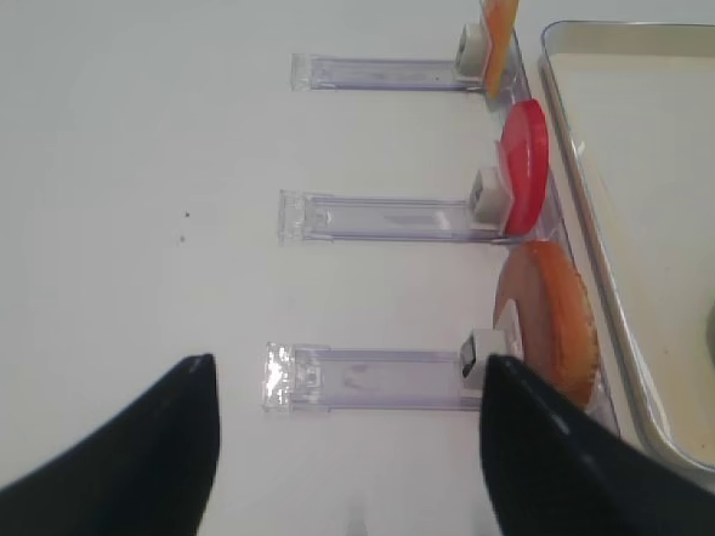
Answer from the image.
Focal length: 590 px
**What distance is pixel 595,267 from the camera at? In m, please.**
0.332 metres

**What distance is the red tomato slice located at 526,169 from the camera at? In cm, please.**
31.0 centimetres

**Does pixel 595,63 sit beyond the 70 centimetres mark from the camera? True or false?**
false

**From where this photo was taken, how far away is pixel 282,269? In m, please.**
0.351 metres

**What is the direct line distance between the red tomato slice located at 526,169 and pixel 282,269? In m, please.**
0.148 metres

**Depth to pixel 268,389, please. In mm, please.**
309 millimetres

